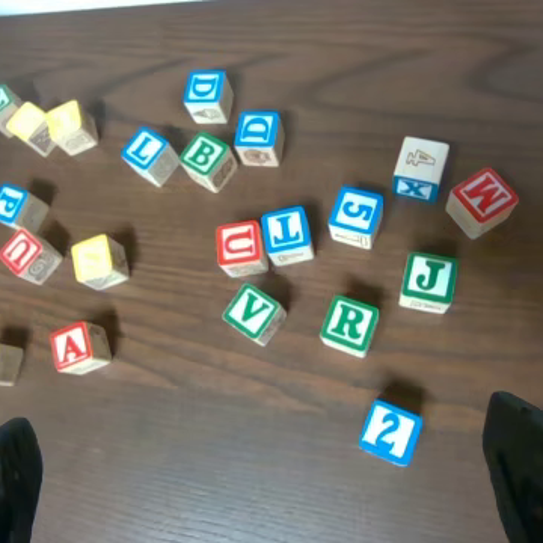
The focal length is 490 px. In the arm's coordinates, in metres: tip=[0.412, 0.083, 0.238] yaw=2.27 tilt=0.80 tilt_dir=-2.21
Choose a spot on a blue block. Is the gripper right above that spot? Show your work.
Blue block: pixel (392, 424)
Where the gripper would land: (333, 447)
Offset right in the picture ≈ 0.038 m
Offset up in the picture ≈ 0.013 m
Picture right, in the arm's axes = (cos(yaw), sin(yaw)) = (cos(2.27), sin(2.27)) = (-0.644, 0.765)
Picture up, in the arm's axes = (-sin(yaw), cos(yaw)) = (-0.765, -0.644)
Move = offset right × picture right + offset up × picture up = 0.038 × (-0.644, 0.765) + 0.013 × (-0.765, -0.644) = (-0.034, 0.021) m
Target = tip + move = (0.412, 0.083) + (-0.034, 0.021) = (0.378, 0.104) m
Distance to move = √((-0.034)² + 0.021²) = 0.040 m
Lined up (within 0.02 m)? 0.040 ≥ 0.02, so no
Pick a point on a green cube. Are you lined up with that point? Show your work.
Green cube: pixel (429, 270)
Where the gripper would land: (333, 447)
Offset right in the picture ≈ 0.068 m
Offset up in the picture ≈ 0.104 m
Picture right, in the arm's axes = (cos(yaw), sin(yaw)) = (cos(2.27), sin(2.27)) = (-0.644, 0.765)
Picture up, in the arm's axes = (-sin(yaw), cos(yaw)) = (-0.765, -0.644)
Move = offset right × picture right + offset up × picture up = 0.068 × (-0.644, 0.765) + 0.104 × (-0.765, -0.644) = (-0.123, -0.015) m
Target = tip + move = (0.412, 0.083) + (-0.123, -0.015) = (0.289, 0.068) m
Distance to move = √((-0.123)² + (-0.015)²) = 0.124 m
Lined up (within 0.02 m)? 0.124 ≥ 0.02, so no
